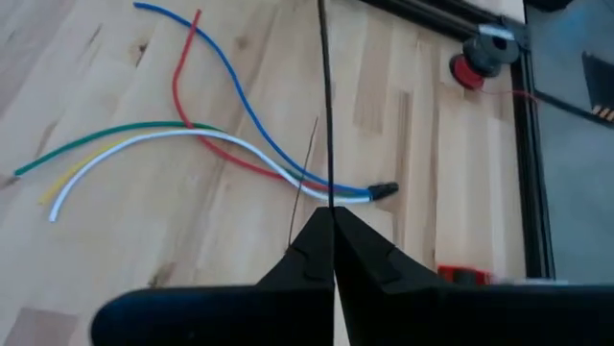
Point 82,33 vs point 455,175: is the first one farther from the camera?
no
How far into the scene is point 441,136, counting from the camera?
about 0.442 meters
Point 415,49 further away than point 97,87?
yes
